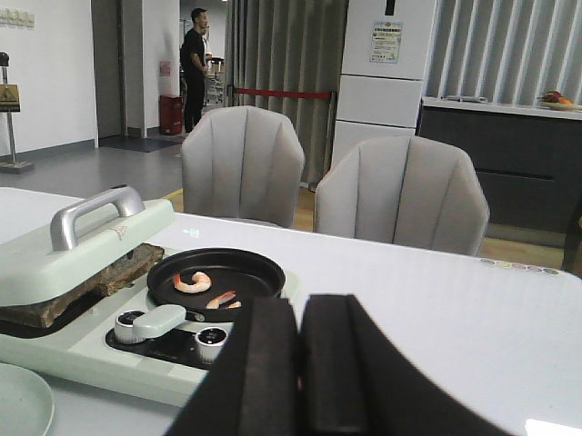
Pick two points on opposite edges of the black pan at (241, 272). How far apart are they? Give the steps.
Actual size ≈ 15.7 cm
Edges: (148, 285), (283, 285)
Apparent size = 283 - 148 = 135 px
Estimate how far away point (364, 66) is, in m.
3.162
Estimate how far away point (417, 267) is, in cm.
81.4
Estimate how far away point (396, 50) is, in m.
3.067
